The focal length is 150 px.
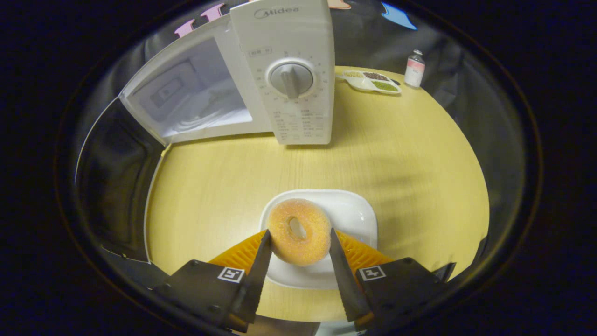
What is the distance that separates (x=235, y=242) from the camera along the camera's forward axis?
0.583ft

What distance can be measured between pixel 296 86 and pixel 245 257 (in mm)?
172

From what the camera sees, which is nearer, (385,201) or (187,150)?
(385,201)

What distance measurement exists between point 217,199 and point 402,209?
28.2 cm

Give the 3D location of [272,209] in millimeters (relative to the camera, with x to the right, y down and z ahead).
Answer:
(-27, 45, 153)

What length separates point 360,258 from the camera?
0.278 feet

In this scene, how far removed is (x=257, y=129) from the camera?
0.249m

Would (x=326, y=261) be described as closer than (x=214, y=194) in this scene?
Yes

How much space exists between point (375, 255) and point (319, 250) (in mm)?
52

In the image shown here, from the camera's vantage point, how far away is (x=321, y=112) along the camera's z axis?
0.162 m

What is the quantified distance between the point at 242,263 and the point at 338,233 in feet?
0.304

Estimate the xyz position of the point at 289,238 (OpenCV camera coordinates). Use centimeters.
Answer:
(-0.8, 7.1, 12.7)

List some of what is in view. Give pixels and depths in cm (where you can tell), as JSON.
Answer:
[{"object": "open microwave", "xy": [284, 69], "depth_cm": 10.4}, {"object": "white plate", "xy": [355, 215], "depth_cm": 16.8}, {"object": "doughnut", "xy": [298, 230]}]

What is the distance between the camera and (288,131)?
0.667 ft

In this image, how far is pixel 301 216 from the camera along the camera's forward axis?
14.1 centimetres

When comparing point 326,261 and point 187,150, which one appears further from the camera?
point 187,150

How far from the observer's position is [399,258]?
5.07 inches

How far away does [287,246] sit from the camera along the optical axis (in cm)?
12.2
